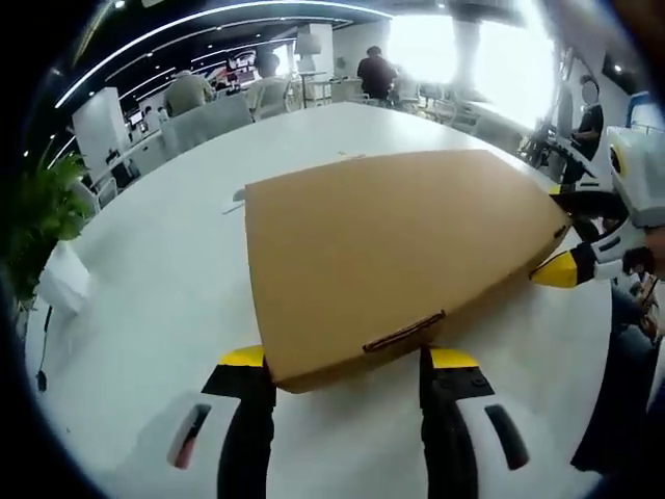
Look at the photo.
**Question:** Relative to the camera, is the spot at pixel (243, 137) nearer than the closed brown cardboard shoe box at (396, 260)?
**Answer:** No

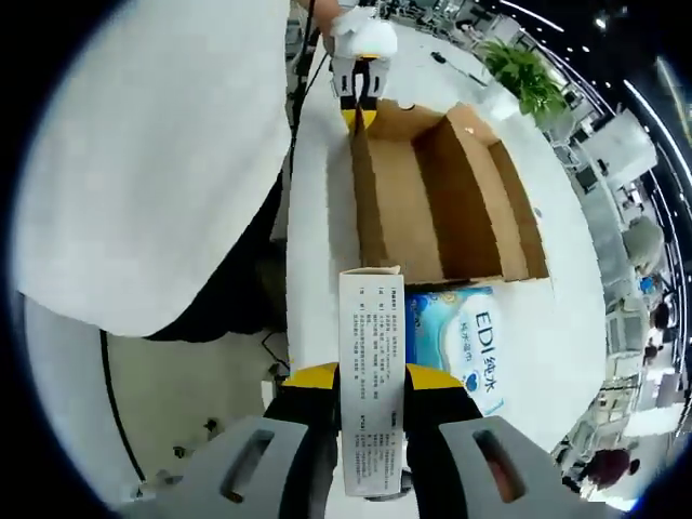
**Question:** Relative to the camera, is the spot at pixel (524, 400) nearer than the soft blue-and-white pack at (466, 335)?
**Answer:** No

